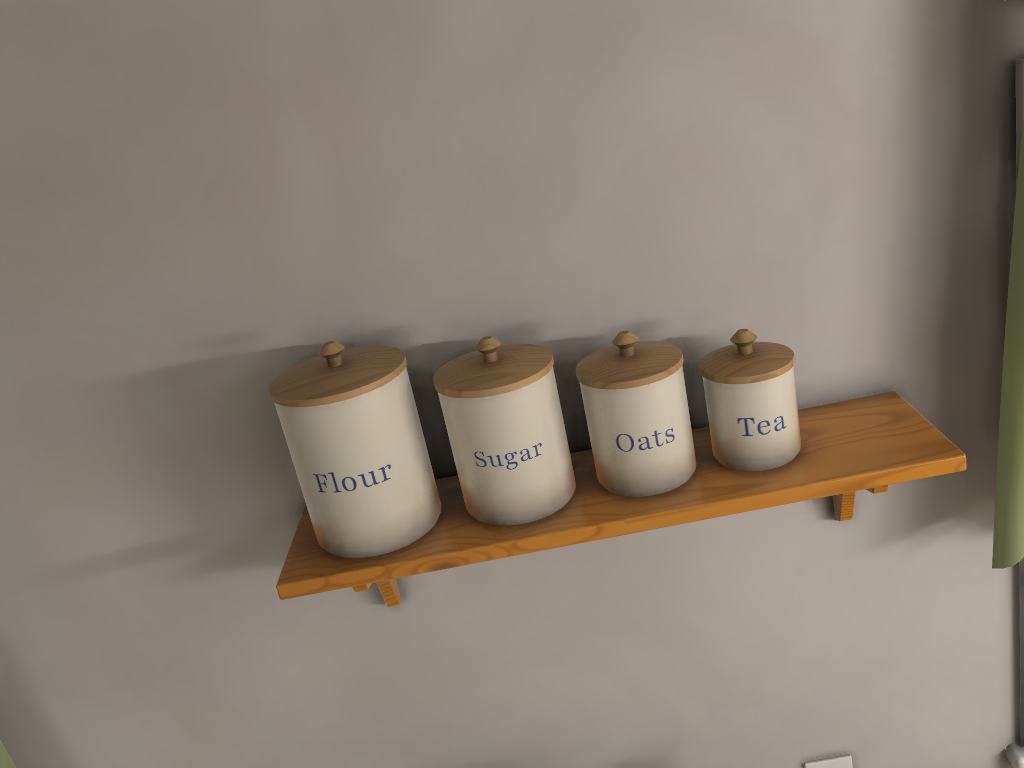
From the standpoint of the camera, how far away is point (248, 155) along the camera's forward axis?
1073mm

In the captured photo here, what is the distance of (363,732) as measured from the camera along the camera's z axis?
1363mm

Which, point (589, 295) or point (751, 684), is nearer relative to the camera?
point (589, 295)

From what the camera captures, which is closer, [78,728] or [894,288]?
[894,288]

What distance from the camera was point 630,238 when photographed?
1120mm

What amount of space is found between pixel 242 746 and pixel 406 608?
1.084 ft

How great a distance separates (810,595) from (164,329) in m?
0.906

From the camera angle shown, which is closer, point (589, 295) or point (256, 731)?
point (589, 295)

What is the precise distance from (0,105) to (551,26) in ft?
1.985

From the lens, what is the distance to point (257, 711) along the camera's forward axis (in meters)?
1.344

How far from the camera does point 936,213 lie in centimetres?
112.2

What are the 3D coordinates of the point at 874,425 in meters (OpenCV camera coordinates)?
(0.424, 0.049, 1.123)

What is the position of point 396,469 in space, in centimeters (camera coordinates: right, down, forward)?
(-12.6, 9.3, 104.7)

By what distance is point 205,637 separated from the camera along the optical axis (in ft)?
4.257

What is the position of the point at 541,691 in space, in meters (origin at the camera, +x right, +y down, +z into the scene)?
(0.041, 0.432, 1.348)

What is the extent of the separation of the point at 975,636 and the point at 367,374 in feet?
3.060

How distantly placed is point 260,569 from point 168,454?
19.5cm

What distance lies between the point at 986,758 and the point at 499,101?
46.33 inches

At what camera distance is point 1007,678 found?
1366 millimetres

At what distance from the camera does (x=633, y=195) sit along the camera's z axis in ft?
3.617

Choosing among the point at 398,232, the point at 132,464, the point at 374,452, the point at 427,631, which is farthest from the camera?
the point at 427,631

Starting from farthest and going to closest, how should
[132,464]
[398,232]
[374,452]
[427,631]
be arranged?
[427,631] > [132,464] > [398,232] > [374,452]

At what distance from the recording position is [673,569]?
128.3 cm
